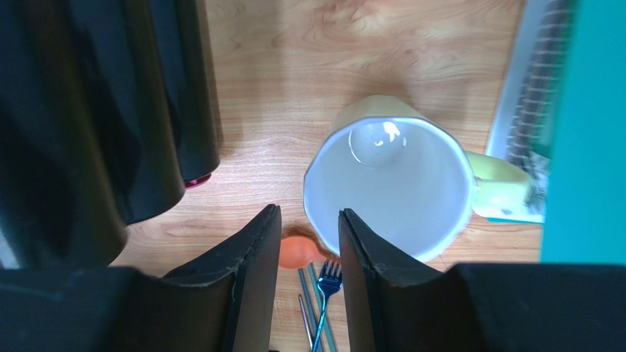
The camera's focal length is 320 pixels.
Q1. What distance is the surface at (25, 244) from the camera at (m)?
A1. 0.124 metres

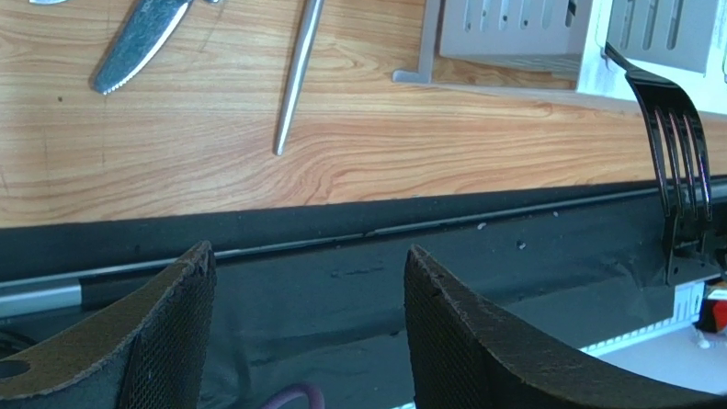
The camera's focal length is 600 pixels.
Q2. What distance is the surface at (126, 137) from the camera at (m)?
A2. 0.280 metres

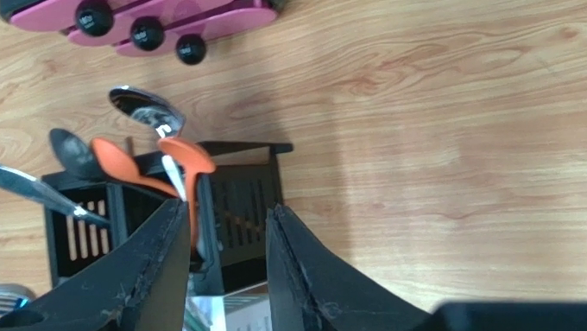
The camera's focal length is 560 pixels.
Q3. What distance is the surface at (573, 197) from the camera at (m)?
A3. 0.402 metres

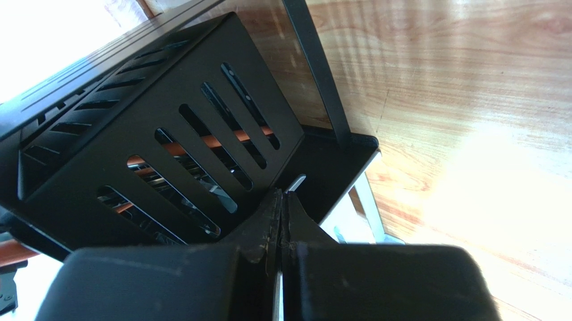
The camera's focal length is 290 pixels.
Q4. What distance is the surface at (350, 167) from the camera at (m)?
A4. 0.169 metres

